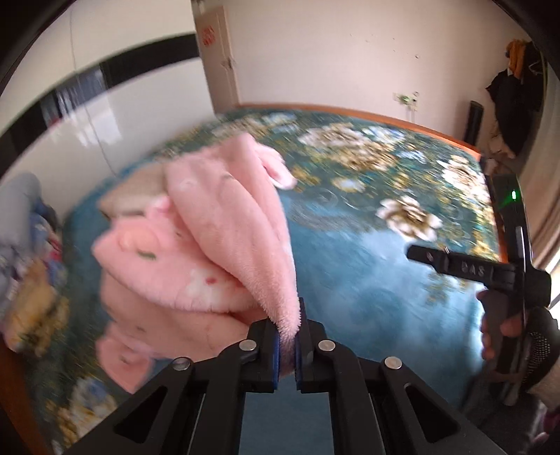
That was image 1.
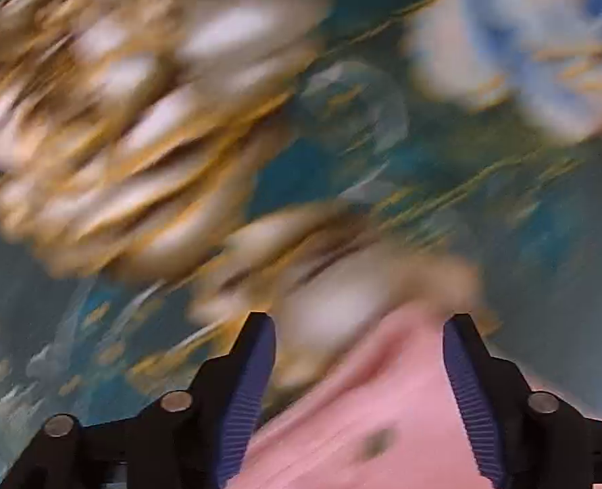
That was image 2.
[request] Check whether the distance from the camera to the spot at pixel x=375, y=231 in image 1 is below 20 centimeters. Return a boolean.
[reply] False
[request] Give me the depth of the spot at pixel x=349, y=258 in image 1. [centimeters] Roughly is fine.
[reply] 42 centimeters.
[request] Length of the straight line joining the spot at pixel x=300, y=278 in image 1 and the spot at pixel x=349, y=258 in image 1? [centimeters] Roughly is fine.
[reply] 11 centimeters.
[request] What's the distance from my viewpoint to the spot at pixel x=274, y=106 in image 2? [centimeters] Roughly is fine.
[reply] 24 centimeters.
